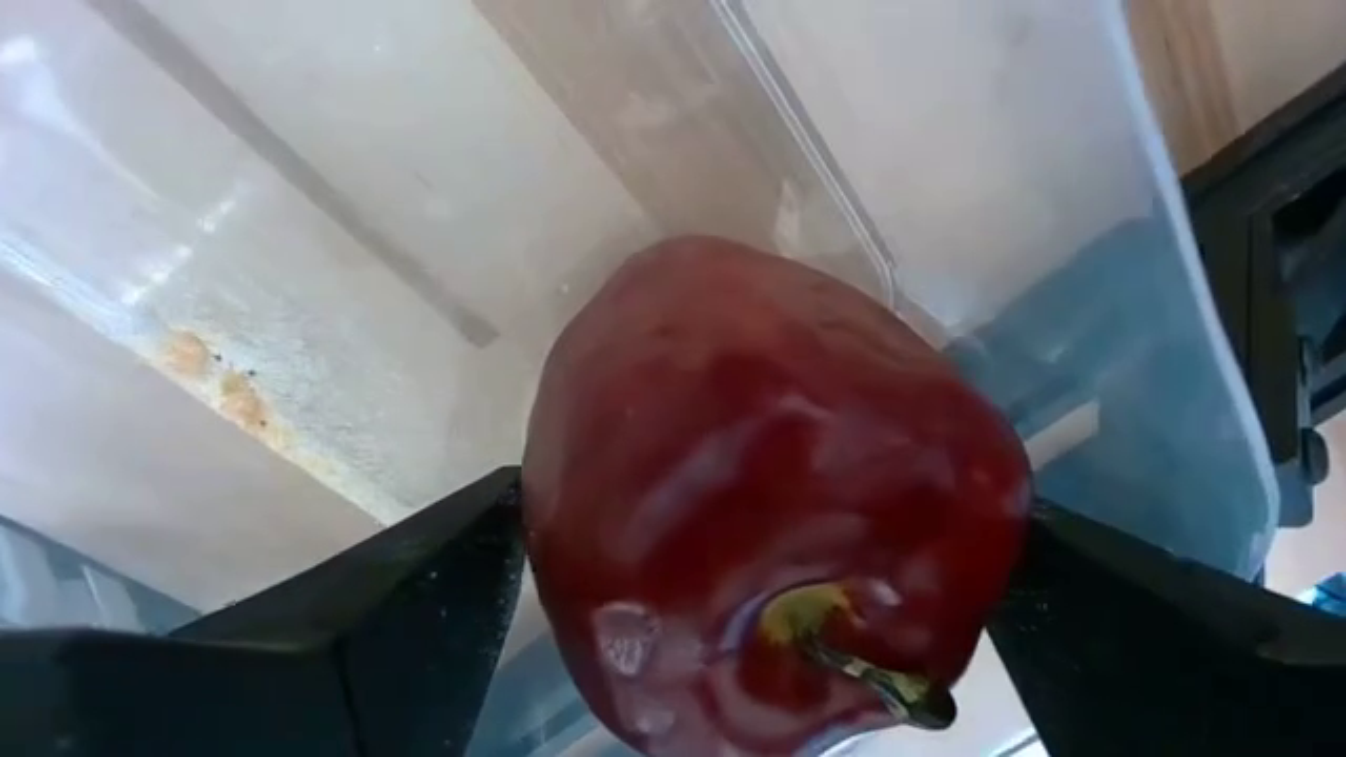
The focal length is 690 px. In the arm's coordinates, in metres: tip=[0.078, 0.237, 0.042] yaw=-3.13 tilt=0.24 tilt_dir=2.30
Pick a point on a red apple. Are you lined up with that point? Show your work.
Red apple: at (768, 495)
Spot straight below the gripper: (748, 500)
Error right in the picture ≈ -0.005 m (measured parallel to the ground, though from here the point appears right of the landing spot)
Error up in the picture ≈ 0.023 m
Picture right, in the arm's axes = (cos(yaw), sin(yaw)) = (cos(-3.13), sin(-3.13)) = (-1.000, -0.012)
Picture up, in the arm's axes = (-sin(yaw), cos(yaw)) = (0.012, -1.000)
Move = error right × picture right + error up × picture up = -0.005 × (-1.000, -0.012) + 0.023 × (0.012, -1.000) = (0.005, -0.023) m
Goal = tip + move = (0.078, 0.237) + (0.005, -0.023) = (0.083, 0.214) m
Length of the move = √(0.005² + (-0.023)²) = 0.024 m
Lined up (within 0.02 m)? 0.024 ≥ 0.02, so no
